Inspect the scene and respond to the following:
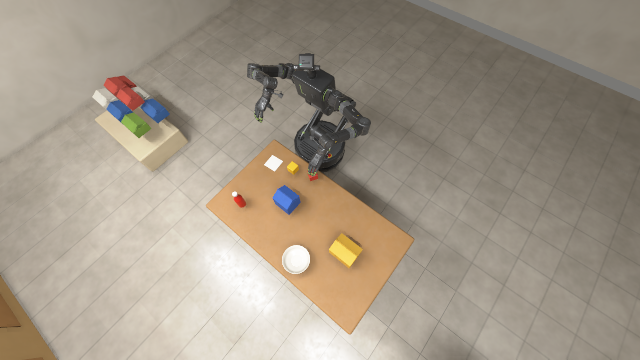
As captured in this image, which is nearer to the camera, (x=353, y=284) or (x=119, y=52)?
(x=353, y=284)

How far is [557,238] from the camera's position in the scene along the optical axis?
2608mm

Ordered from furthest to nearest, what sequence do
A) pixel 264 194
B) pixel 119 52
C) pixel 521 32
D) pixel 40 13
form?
1. pixel 521 32
2. pixel 119 52
3. pixel 40 13
4. pixel 264 194

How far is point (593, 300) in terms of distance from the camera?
2.375m

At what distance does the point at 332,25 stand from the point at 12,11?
335.9cm

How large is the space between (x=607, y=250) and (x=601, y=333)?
0.741 m

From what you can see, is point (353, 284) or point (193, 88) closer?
point (353, 284)

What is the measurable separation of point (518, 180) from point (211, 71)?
12.449ft

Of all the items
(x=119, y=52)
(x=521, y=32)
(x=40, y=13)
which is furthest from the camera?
(x=521, y=32)

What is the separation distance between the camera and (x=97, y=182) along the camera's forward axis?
9.796 ft

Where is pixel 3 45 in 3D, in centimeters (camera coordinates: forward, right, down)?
(262.8, -295.4, -125.5)

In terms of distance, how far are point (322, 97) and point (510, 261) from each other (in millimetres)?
2208

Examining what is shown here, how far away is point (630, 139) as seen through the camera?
3.051m

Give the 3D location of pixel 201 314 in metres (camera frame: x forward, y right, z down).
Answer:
(2.404, -1.012, 1.148)

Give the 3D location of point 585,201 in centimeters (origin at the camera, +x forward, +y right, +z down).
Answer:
(275.7, 260.0, 21.1)

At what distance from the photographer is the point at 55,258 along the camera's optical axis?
2645mm

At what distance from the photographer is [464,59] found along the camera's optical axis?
363.4 cm

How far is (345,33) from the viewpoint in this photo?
390.9 centimetres

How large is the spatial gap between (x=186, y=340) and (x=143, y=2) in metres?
3.696

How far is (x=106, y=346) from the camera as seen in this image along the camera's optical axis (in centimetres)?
231.7

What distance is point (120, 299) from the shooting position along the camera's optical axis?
2.473 metres

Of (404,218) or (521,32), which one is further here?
(521,32)

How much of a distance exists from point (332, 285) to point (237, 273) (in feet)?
3.970
